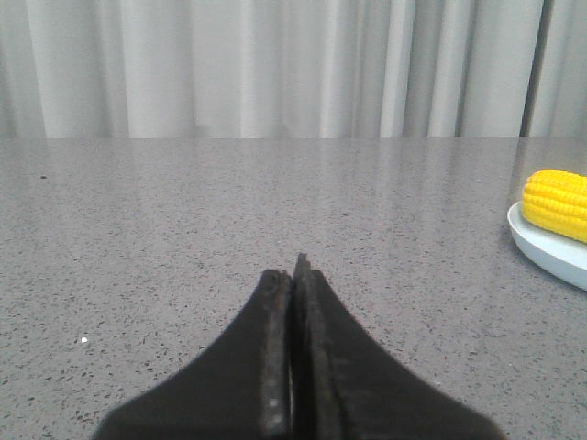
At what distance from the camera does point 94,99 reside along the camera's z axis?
72.5 cm

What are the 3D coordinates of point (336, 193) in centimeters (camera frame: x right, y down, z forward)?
(4.6, -0.6, 49.0)

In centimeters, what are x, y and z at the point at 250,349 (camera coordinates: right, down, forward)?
(-0.8, 2.6, 7.8)

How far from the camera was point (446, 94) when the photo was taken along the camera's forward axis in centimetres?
75.3

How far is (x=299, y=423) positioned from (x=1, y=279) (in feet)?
1.009

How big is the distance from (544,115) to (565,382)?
0.667 metres

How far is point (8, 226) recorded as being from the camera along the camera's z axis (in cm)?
39.9

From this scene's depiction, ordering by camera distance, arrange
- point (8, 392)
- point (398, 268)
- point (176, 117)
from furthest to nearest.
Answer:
1. point (176, 117)
2. point (398, 268)
3. point (8, 392)

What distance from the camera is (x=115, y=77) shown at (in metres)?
0.716

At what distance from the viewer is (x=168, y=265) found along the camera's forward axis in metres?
0.334

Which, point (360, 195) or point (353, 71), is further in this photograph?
point (353, 71)

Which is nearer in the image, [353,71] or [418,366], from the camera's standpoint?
[418,366]

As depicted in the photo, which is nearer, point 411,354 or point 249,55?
point 411,354

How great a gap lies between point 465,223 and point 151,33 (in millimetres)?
530

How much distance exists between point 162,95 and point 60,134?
171 millimetres

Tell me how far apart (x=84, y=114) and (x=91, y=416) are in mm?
622

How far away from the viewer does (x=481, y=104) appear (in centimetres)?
77.9

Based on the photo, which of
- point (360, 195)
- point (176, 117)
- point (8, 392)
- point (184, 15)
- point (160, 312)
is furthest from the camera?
point (176, 117)

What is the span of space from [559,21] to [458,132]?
22.5 cm

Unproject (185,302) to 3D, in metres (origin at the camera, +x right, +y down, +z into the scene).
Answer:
(-0.070, 0.066, 0.289)

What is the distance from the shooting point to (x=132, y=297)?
29.4 centimetres

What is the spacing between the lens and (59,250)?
356mm

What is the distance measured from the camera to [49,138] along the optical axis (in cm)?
71.5
